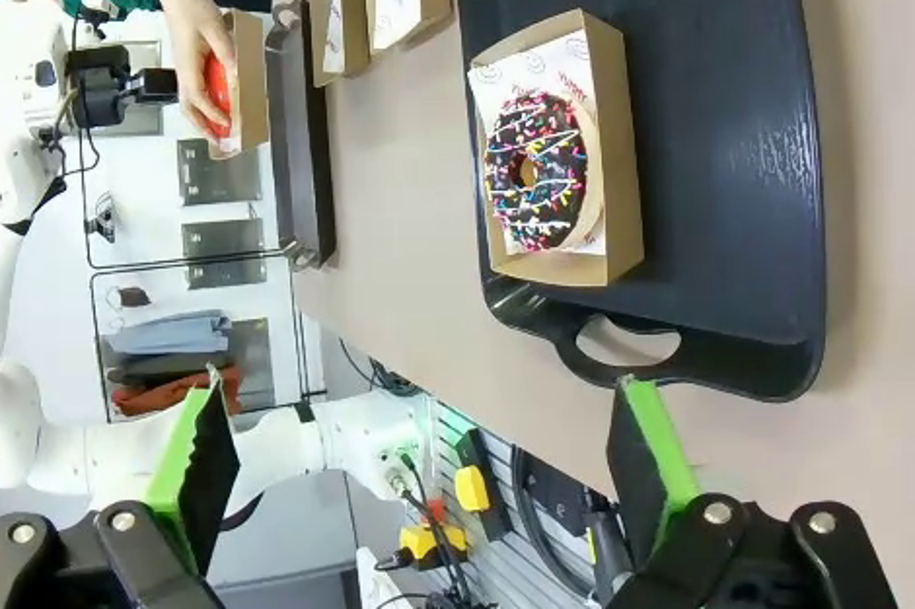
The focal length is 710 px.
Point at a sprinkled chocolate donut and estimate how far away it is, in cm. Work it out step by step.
Pixel: (534, 144)
Edge pixels: (536, 92), (536, 250)
Size in pixels = 250 - 92 = 158 px
True size ~ 9.0 cm
Depth = focal length * true size / size in pixels = 710 * 9.0 / 158 = 40.4 cm
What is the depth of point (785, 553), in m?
0.084
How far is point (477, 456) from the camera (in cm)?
90.1
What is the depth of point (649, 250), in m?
0.363
